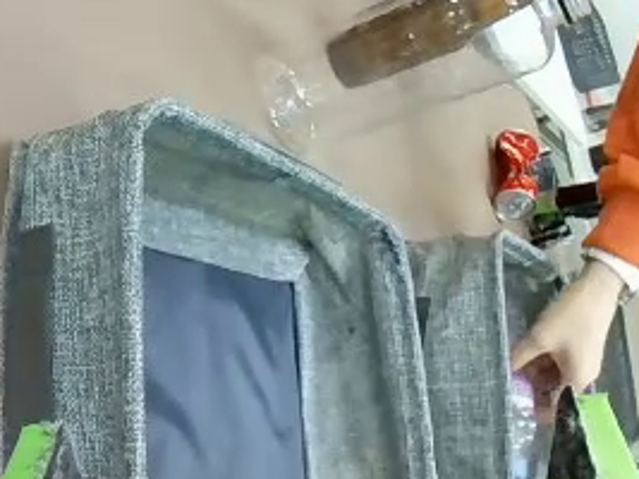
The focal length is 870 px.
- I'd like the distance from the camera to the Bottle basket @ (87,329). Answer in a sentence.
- Relative to the camera, the Bottle basket @ (87,329) sits at a depth of 0.33 metres.
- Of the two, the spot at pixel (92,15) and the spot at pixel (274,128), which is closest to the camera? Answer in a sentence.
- Weighing the spot at pixel (92,15) against the spot at pixel (274,128) for camera distance, the nearer is the spot at pixel (92,15).
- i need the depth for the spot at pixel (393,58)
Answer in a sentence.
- The camera's distance to the spot at pixel (393,58) comes out to 0.56 metres.
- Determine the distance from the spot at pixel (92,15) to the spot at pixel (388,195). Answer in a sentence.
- Between the spot at pixel (92,15) and the spot at pixel (388,195), the distance is 0.37 metres.
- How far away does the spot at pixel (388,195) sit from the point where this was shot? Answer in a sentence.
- The scene depth at the spot at pixel (388,195) is 0.77 metres.
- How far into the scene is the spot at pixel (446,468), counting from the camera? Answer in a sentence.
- The distance from the camera to the spot at pixel (446,468) is 0.60 metres.
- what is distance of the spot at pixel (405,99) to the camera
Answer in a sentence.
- In camera coordinates, the spot at pixel (405,99) has a depth of 0.57 metres.
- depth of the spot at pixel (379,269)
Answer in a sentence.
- Measured from the camera, the spot at pixel (379,269) is 0.57 metres away.
